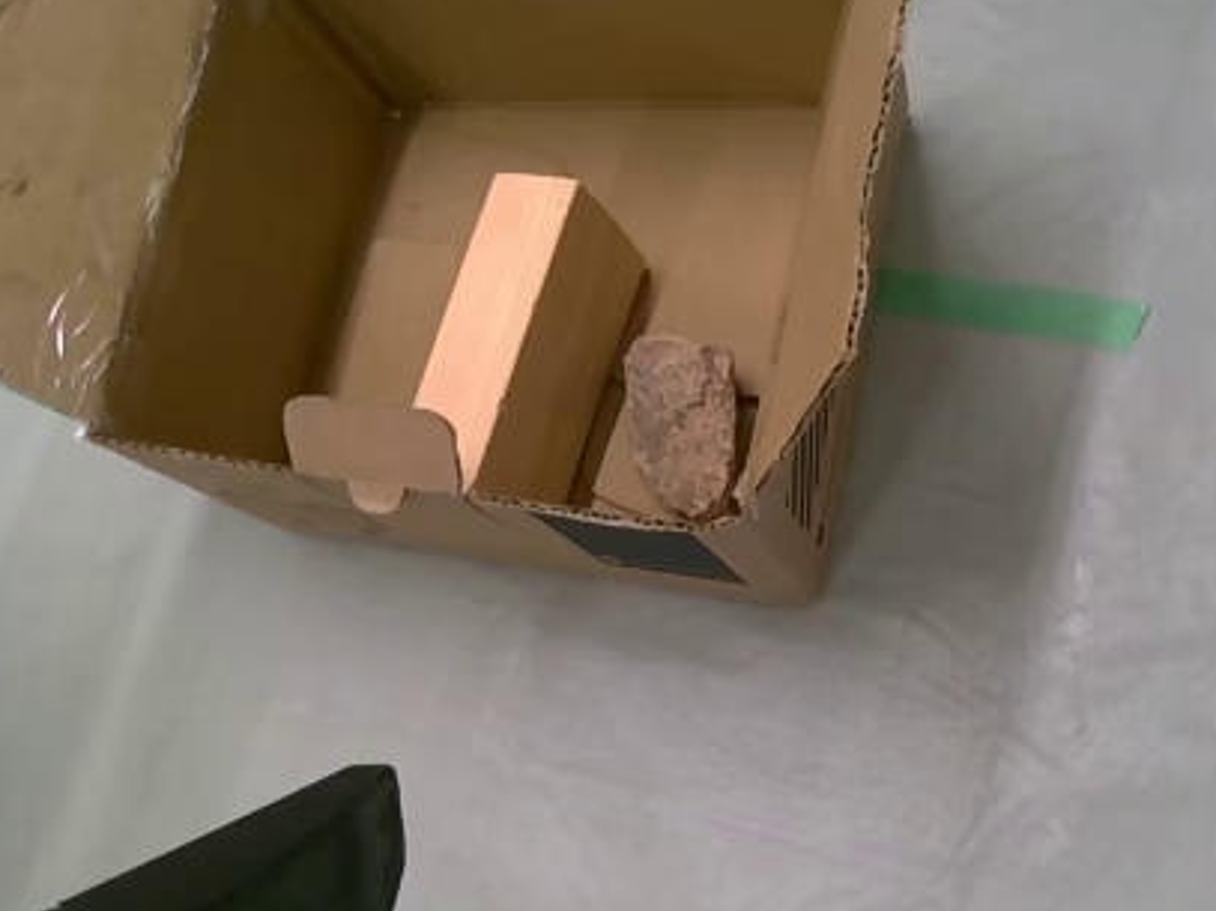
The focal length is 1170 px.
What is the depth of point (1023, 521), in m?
0.40
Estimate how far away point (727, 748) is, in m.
0.40
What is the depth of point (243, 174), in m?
0.43
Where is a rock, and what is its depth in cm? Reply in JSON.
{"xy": [682, 386], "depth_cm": 40.3}
